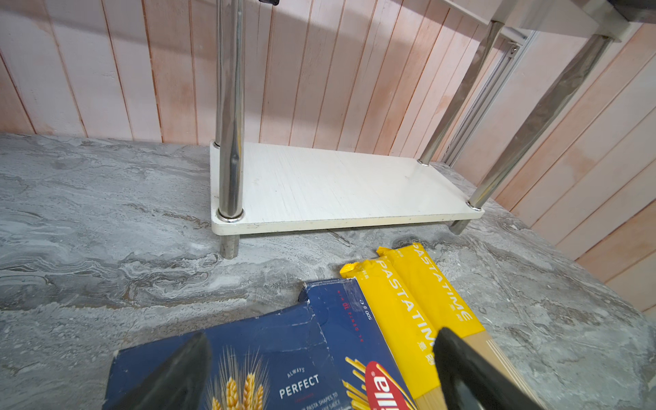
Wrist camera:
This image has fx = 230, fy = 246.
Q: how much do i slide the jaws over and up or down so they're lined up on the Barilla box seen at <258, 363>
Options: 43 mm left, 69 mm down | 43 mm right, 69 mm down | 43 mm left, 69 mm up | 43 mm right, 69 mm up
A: 43 mm left, 69 mm down
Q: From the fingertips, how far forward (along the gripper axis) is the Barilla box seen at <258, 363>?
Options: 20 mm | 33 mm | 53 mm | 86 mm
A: 33 mm
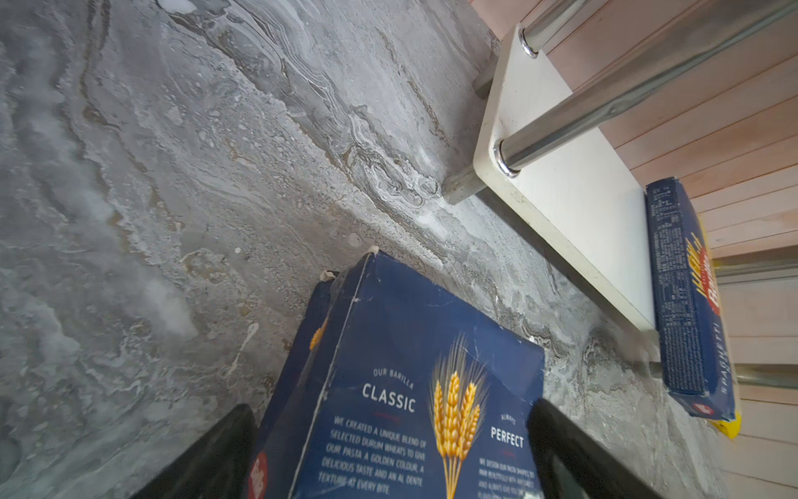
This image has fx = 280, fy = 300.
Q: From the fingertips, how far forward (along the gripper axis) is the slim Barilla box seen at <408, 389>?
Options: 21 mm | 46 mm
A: 21 mm
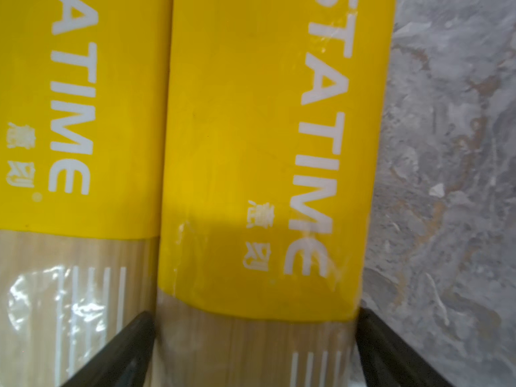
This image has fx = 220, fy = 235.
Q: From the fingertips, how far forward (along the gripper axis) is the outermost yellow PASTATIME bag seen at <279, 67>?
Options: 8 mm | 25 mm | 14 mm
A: 25 mm
